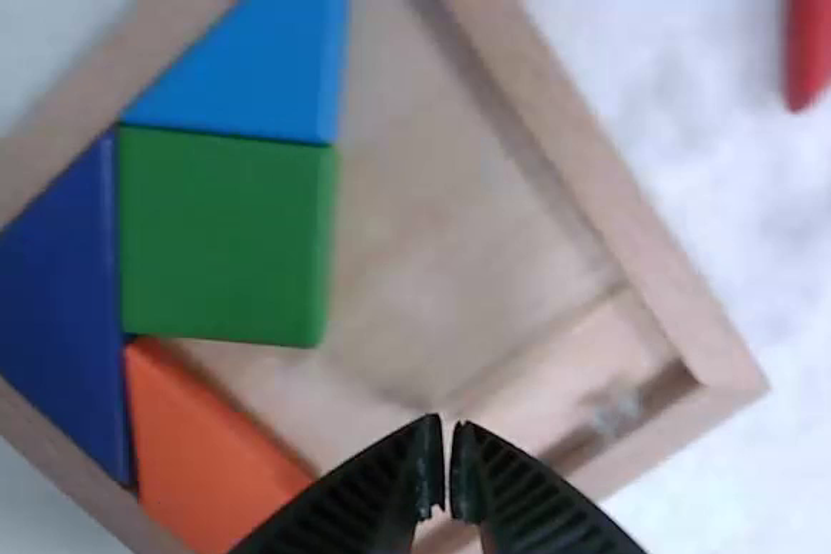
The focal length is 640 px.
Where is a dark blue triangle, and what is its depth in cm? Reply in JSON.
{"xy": [57, 329], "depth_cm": 11.5}
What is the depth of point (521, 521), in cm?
9.5
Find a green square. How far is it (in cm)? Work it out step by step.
Pixel: (222, 236)
Opposite edges: (121, 229), (329, 245)
Span in pixels = √((329 − 121)² + (245 − 229)²) = 209 px
True span ≈ 3.5 cm
Depth = focal length × true span / span in pixels = 640 × 3.5 / 209 = 10.7 cm
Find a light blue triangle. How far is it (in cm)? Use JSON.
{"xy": [259, 65], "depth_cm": 10.3}
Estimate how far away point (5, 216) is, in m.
0.11
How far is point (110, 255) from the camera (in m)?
0.11
